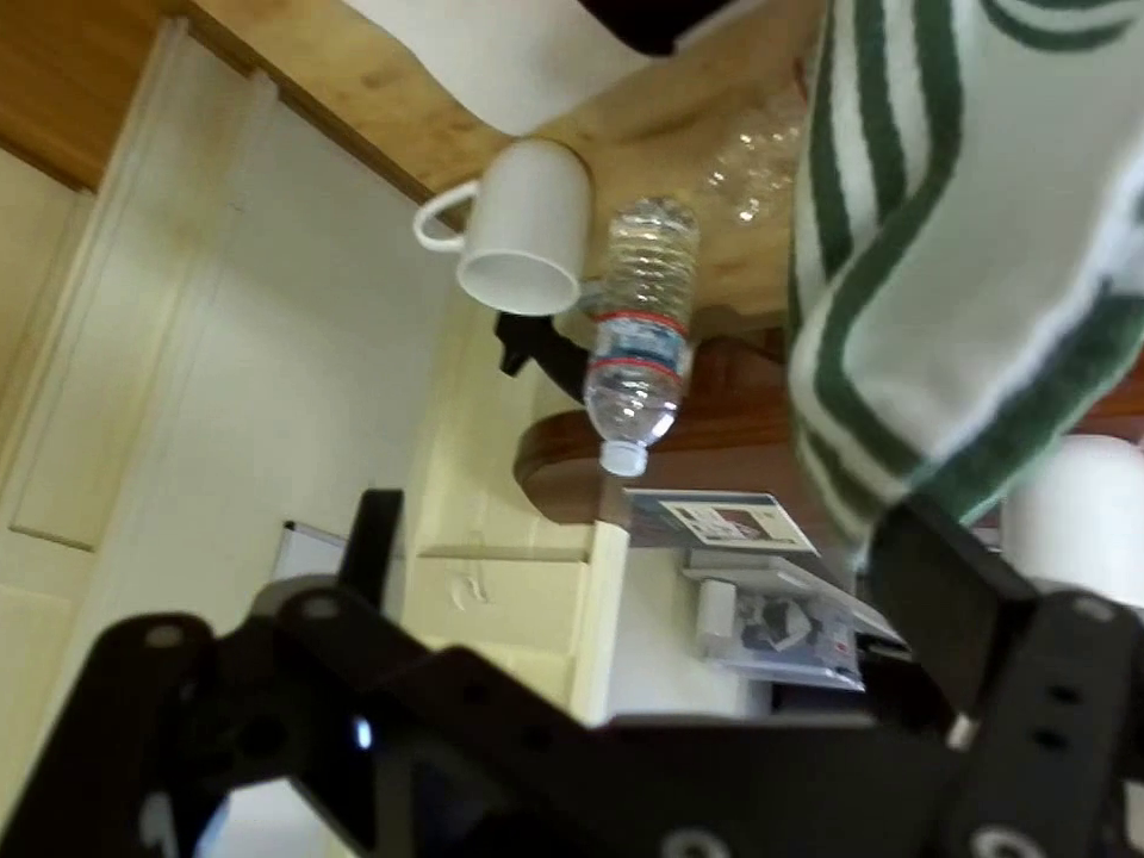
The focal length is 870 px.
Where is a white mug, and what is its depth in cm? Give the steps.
Position in the image: (526, 227)
Edges: (457, 283), (591, 192)
Apparent size = sqrt((591 - 457)^2 + (283 - 192)^2) = 162 px
Actual size ≈ 11.0 cm
Distance = focal length * actual size / apparent size = 870 * 11.0 / 162 = 59.1 cm
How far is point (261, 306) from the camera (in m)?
1.849
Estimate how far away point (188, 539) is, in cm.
166.7
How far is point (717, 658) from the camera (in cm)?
300.8
